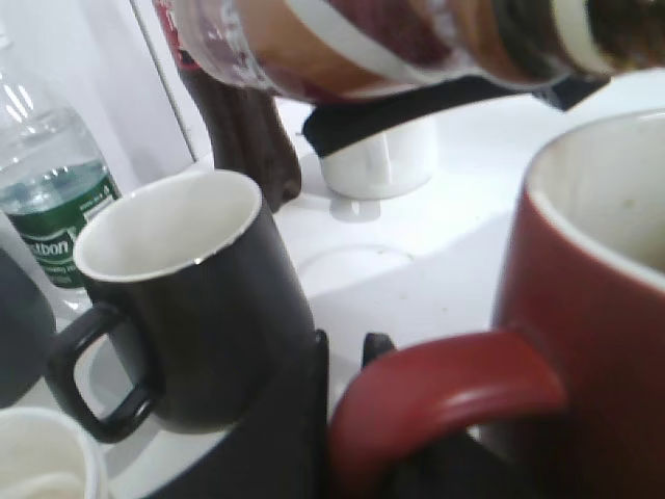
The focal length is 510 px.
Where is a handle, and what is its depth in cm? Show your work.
Location: (421, 394)
Opposite edges: (329, 446), (539, 354)
Apparent size = sqrt((539 - 329)**2 + (446 - 354)**2) = 229 px
True size ~ 3.2 cm
Depth = focal length * true size / apparent size = 510 * 3.2 / 229 = 7.1 cm
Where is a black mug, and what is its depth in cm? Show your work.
Location: (202, 311)
Opposite edges: (49, 363), (290, 263)
Apparent size = sqrt((290 - 49)**2 + (363 - 263)**2) = 261 px
True size ~ 9.3 cm
Depth = focal length * true size / apparent size = 510 * 9.3 / 261 = 18.2 cm
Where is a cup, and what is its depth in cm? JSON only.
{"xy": [564, 379], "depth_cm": 6.9}
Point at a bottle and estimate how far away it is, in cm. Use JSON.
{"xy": [253, 146], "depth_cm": 30.1}
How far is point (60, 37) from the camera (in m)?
0.308
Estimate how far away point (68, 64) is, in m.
0.314
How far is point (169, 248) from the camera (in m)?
0.229
